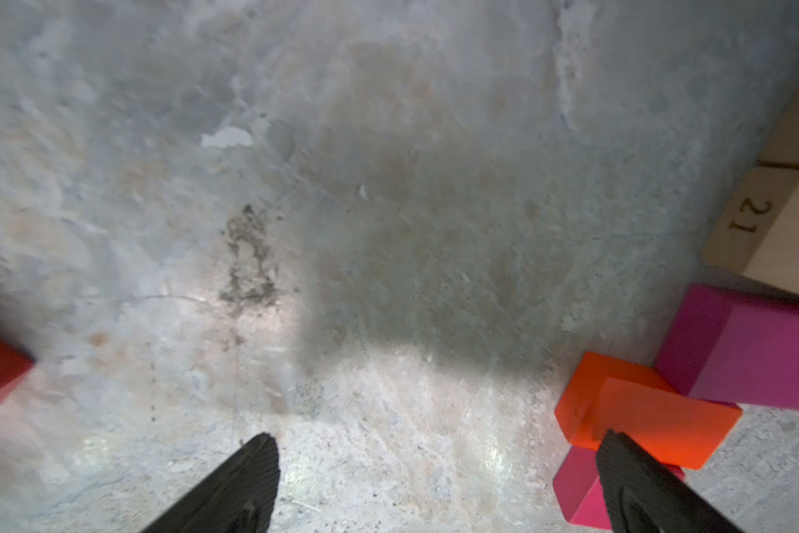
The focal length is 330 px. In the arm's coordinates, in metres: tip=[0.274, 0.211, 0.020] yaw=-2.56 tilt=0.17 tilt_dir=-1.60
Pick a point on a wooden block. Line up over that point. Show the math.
Wooden block: at (749, 349)
Spot straight below the gripper: (431, 426)
Error right in the image ≈ 0.090 m
Error up in the image ≈ 0.033 m
Image right, in the arm's axes = (cos(yaw), sin(yaw)) = (cos(-2.56), sin(-2.56)) = (-0.836, -0.549)
Image up, in the arm's axes = (-sin(yaw), cos(yaw)) = (0.549, -0.836)
Move = error right × image right + error up × image up = 0.090 × (-0.836, -0.549) + 0.033 × (0.549, -0.836) = (-0.057, -0.077) m
New position = tip + move = (0.274, 0.211) + (-0.057, -0.077) = (0.217, 0.134) m
Length of the move = √((-0.057)² + (-0.077)²) = 0.096 m
Lined up to begin with (within 0.02 m)? 0.096 ≥ 0.02, so no
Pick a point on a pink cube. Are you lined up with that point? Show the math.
Pink cube: at (577, 485)
Spot straight below the gripper: (431, 426)
Error right in the image ≈ 0.050 m
Error up in the image ≈ -0.019 m
Image right, in the arm's axes = (cos(yaw), sin(yaw)) = (cos(-2.56), sin(-2.56)) = (-0.836, -0.549)
Image up, in the arm's axes = (-sin(yaw), cos(yaw)) = (0.549, -0.836)
Move = error right × image right + error up × image up = 0.050 × (-0.836, -0.549) + (-0.019) × (0.549, -0.836) = (-0.052, -0.012) m
New position = tip + move = (0.274, 0.211) + (-0.052, -0.012) = (0.222, 0.199) m
Length of the move = √((-0.052)² + (-0.012)²) = 0.053 m
Lined up (within 0.02 m)? 0.053 ≥ 0.02, so no
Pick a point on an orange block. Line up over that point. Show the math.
Orange block: at (616, 396)
Spot straight below the gripper: (431, 426)
Error right in the image ≈ 0.054 m
Error up in the image ≈ 0.018 m
Image right, in the arm's axes = (cos(yaw), sin(yaw)) = (cos(-2.56), sin(-2.56)) = (-0.836, -0.549)
Image up, in the arm's axes = (-sin(yaw), cos(yaw)) = (0.549, -0.836)
Move = error right × image right + error up × image up = 0.054 × (-0.836, -0.549) + 0.018 × (0.549, -0.836) = (-0.035, -0.045) m
New position = tip + move = (0.274, 0.211) + (-0.035, -0.045) = (0.239, 0.166) m
Length of the move = √((-0.035)² + (-0.045)²) = 0.057 m
Lined up to begin with (within 0.02 m)? 0.057 ≥ 0.02, so no
